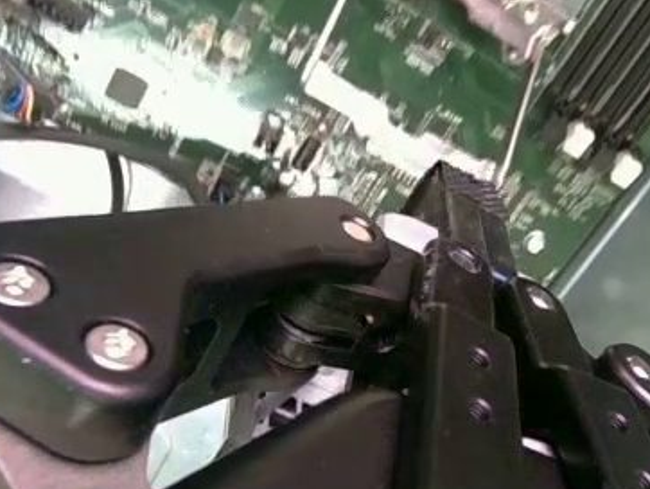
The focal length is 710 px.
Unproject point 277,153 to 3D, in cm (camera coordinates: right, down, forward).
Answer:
(-1.5, -3.0, 24.0)

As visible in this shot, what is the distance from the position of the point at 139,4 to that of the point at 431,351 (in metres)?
0.172

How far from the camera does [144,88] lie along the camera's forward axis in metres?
0.234

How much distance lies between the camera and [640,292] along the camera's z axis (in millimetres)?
213

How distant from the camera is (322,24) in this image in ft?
0.734

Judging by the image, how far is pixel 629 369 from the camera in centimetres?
11.6

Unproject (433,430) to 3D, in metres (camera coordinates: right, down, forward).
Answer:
(0.012, 0.020, 0.077)

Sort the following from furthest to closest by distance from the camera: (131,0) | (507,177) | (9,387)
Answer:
1. (507,177)
2. (131,0)
3. (9,387)

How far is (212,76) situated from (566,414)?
170 millimetres

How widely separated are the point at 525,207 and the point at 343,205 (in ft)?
0.474

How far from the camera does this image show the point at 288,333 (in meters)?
0.113

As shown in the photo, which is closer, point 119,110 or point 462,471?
point 462,471

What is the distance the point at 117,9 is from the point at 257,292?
0.504 ft

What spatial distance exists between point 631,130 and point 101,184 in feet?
0.605

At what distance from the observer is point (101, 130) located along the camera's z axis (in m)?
0.241

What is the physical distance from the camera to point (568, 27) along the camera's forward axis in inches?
8.56

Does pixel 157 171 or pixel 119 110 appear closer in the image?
pixel 119 110

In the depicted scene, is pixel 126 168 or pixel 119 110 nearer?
pixel 119 110

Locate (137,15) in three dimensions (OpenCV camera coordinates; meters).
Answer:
(-0.056, -0.070, 0.224)

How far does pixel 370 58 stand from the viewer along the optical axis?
0.228 m

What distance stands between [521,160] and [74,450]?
0.199 m

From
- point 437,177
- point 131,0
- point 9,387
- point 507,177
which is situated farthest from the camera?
point 507,177

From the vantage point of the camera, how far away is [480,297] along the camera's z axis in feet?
0.381
